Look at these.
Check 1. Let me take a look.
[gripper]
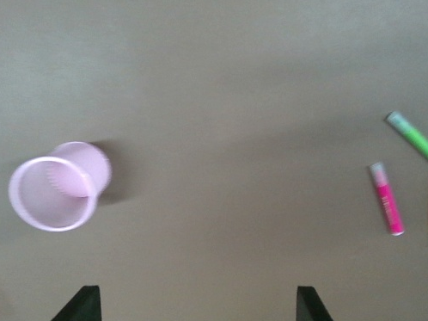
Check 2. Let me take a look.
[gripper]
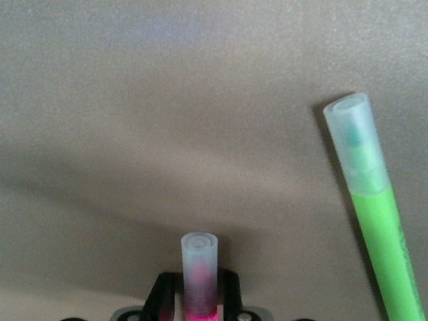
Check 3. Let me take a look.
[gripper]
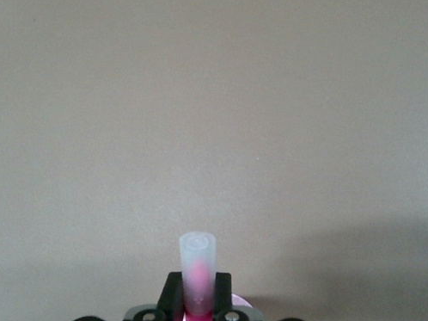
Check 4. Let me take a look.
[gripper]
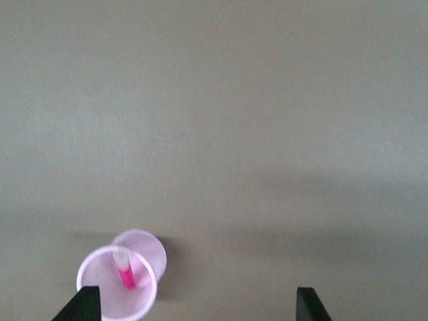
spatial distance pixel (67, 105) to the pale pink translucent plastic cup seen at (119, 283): 255 mm
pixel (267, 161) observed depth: 464 mm
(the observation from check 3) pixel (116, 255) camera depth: 331 mm
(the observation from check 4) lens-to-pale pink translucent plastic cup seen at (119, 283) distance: 450 mm
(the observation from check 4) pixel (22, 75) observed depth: 467 mm
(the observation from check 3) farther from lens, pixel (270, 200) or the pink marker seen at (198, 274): pixel (270, 200)
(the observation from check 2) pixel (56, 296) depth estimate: 161 mm
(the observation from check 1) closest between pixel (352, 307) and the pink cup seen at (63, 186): the pink cup seen at (63, 186)
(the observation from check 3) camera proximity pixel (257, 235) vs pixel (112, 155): pixel (257, 235)
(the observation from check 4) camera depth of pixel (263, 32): 462 mm
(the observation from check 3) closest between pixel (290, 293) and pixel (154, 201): pixel (290, 293)
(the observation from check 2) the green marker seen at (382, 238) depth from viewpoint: 133 mm
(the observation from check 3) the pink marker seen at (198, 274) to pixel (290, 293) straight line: 182 mm
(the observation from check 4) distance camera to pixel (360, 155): 463 mm
